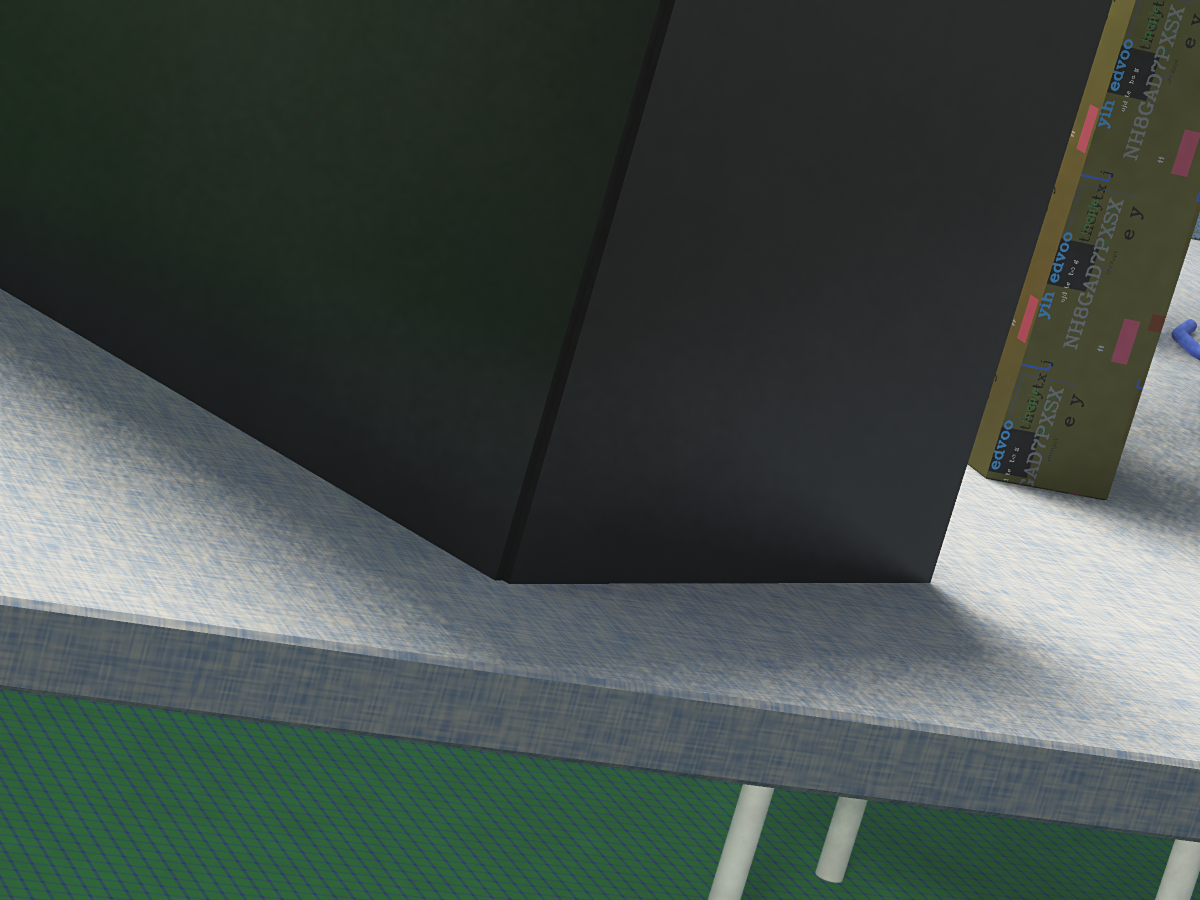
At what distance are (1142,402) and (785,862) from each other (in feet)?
7.145

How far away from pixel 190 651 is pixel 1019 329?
0.535 meters

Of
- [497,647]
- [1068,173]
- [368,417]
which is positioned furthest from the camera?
[1068,173]

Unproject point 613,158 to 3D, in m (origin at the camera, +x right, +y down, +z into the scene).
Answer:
(0.004, -0.089, 1.208)

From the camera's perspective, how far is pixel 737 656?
123.4 centimetres

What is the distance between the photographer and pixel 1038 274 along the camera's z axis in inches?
61.18

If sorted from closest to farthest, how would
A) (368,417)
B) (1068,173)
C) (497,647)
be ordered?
(497,647), (368,417), (1068,173)

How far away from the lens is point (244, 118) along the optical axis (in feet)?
4.361

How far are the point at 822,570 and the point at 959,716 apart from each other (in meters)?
0.120

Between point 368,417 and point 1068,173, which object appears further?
point 1068,173

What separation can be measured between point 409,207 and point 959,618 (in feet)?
0.793

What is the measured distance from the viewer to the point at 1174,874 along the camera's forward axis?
11.153 ft

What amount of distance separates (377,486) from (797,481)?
0.143 metres

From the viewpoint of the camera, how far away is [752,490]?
1.304m

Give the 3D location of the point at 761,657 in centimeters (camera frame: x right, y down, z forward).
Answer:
(5.0, 6.5, 124.0)

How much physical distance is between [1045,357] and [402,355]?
37.2 centimetres

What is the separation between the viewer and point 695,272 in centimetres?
124.6

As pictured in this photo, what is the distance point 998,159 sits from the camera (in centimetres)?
132.7

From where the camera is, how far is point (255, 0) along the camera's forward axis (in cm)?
132.7

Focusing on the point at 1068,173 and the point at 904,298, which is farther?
the point at 1068,173

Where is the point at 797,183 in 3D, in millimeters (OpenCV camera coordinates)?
(63, -85, 1263)

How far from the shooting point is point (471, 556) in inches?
49.11
